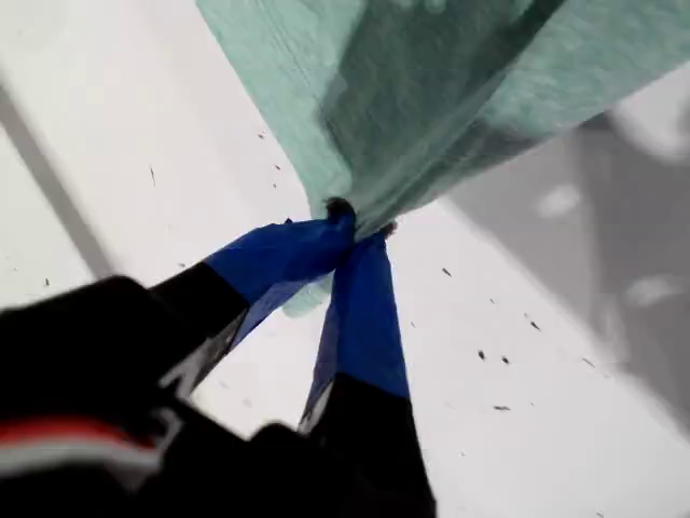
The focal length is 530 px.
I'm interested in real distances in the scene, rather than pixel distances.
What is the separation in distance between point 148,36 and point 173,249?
10.8 centimetres

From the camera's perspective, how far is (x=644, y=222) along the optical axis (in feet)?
0.501

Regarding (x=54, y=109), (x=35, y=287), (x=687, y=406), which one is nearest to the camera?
(x=687, y=406)

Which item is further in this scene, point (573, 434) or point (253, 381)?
point (253, 381)

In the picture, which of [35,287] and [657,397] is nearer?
[657,397]

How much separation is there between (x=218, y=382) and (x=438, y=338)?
6.61 inches

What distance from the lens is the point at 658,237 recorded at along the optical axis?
0.153 m

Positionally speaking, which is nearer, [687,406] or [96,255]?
[687,406]

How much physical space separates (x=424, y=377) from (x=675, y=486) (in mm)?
100

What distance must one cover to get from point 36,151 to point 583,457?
308 mm

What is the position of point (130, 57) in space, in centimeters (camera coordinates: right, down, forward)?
(-8.6, -8.3, 21.9)

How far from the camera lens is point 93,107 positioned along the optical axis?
9.76 inches

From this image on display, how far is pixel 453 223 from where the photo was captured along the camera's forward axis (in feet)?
0.605

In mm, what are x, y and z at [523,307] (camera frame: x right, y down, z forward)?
(65, 17, 189)

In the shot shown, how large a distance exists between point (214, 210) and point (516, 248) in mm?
137

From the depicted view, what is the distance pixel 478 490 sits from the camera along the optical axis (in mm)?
257

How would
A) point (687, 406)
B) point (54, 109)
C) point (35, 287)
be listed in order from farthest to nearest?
point (35, 287) > point (54, 109) > point (687, 406)

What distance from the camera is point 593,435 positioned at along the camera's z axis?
0.204m

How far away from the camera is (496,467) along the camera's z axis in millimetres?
242

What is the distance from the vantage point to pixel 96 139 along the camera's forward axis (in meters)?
0.260

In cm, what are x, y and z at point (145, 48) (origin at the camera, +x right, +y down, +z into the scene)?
(-7.8, -8.4, 21.2)

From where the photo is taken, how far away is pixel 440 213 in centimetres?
18.5

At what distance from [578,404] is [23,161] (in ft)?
1.014
